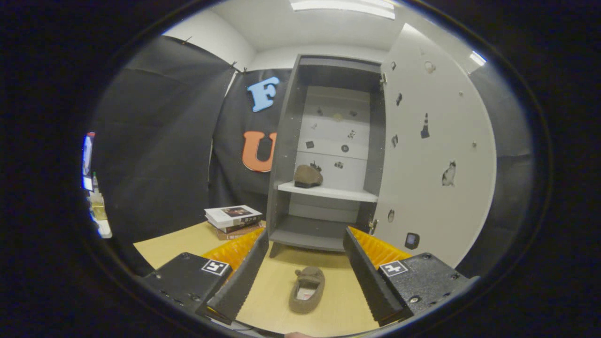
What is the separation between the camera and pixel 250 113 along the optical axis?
3.313 feet

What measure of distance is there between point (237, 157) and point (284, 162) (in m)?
0.60

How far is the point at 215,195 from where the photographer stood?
102.1cm

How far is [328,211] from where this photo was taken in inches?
28.42

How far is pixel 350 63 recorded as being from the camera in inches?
17.57

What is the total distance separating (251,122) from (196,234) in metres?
0.90

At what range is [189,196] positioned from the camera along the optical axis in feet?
2.73

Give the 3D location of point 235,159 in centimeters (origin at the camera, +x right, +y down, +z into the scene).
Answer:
(-50.2, -9.1, 100.4)

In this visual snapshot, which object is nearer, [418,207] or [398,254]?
[398,254]

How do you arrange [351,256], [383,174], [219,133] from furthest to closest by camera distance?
[219,133] → [383,174] → [351,256]

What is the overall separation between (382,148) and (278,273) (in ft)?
2.10

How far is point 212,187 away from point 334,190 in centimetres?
95.0

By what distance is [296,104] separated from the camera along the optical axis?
1.899 ft

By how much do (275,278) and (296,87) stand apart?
839 millimetres

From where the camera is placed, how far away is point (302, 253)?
56.7 cm

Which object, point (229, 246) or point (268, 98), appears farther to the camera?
point (268, 98)

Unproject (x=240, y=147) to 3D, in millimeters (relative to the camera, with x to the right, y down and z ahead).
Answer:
(-464, -187, 1004)

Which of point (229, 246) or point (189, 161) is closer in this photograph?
point (229, 246)

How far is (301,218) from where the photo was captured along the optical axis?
73.0cm

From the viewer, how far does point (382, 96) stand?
1.587ft

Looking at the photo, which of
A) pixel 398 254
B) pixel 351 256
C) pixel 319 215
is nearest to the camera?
pixel 398 254

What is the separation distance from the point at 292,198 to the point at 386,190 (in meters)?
0.47

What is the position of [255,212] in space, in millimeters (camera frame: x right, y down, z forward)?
(-268, 260, 757)
